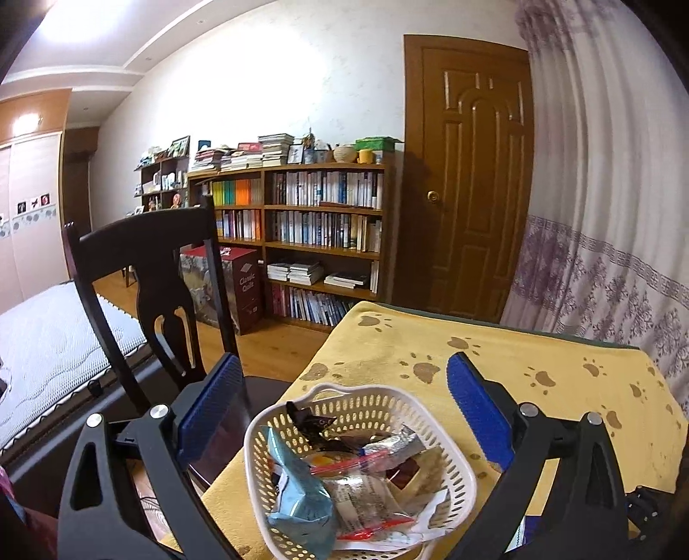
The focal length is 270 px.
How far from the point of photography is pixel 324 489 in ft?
0.50

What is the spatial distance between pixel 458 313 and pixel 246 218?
5.432ft

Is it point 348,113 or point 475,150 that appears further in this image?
point 348,113

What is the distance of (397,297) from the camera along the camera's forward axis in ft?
5.96

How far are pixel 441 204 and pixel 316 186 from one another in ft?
2.56

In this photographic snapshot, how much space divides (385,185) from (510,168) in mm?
809

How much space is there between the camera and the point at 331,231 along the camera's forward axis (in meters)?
1.63

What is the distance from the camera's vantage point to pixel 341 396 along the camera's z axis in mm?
235

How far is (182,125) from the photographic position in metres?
1.95

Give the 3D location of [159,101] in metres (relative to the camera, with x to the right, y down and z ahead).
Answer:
(-2.118, -2.106, 1.970)

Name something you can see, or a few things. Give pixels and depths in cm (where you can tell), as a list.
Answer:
- brown door (470, 172): 137.8 cm
- bookshelf (319, 233): 165.9 cm
- yellow cloth (538, 366): 35.5 cm
- bed (48, 340)
- dark wooden chair (147, 267): 45.0 cm

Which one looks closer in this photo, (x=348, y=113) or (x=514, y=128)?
(x=514, y=128)

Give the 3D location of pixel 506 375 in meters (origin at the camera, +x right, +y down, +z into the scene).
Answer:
(0.264, 0.149, 0.348)

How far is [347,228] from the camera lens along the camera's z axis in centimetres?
158.6

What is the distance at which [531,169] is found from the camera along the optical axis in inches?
47.90

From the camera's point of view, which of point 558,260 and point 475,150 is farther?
point 475,150

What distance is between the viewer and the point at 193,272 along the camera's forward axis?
166.3 cm

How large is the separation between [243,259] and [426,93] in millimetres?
1578
